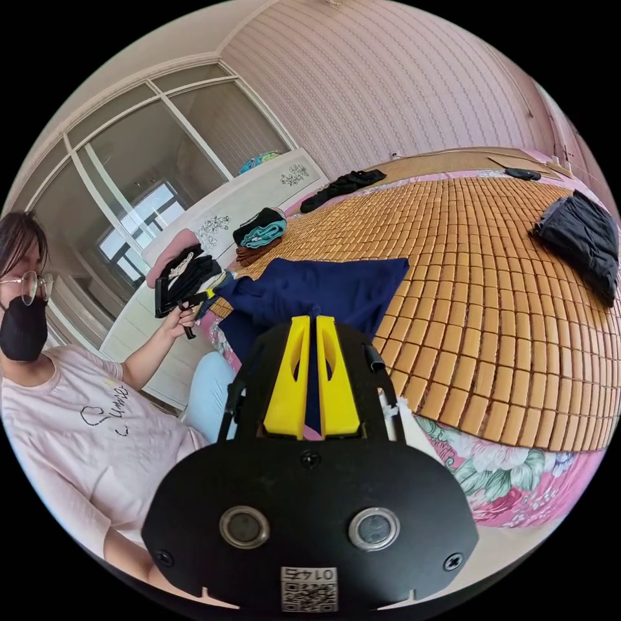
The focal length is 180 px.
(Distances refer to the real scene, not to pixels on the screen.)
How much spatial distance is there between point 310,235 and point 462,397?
730 millimetres

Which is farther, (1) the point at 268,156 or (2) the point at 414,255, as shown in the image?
(1) the point at 268,156

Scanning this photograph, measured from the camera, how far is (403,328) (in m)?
0.250

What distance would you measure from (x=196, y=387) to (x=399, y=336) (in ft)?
1.988

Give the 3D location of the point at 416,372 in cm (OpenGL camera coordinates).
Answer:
(13.2, -7.2, -20.1)

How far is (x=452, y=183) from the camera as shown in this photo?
0.448 m

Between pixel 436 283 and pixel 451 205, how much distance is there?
0.340 m

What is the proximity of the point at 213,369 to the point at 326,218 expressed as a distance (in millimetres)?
759

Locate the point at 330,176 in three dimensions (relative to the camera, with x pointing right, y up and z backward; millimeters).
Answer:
(217, 1557, -1687)

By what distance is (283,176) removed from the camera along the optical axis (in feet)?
4.644

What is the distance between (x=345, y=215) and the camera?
69.9 cm

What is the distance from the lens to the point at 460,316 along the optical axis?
0.206 m

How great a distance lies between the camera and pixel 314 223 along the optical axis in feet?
2.711

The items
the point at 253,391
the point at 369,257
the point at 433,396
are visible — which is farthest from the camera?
the point at 369,257

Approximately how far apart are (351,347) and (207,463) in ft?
0.258

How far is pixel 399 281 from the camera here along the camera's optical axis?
303mm

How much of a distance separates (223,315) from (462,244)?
77.0 cm

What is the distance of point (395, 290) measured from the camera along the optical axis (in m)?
0.297

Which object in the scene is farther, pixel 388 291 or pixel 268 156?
pixel 268 156

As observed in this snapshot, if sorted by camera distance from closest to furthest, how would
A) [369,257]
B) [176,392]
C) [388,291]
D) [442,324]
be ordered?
[442,324]
[388,291]
[369,257]
[176,392]

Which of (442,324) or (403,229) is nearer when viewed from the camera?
(442,324)

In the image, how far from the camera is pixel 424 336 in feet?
0.732

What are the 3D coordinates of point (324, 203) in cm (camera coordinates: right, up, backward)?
(8.6, 74.4, -107.8)
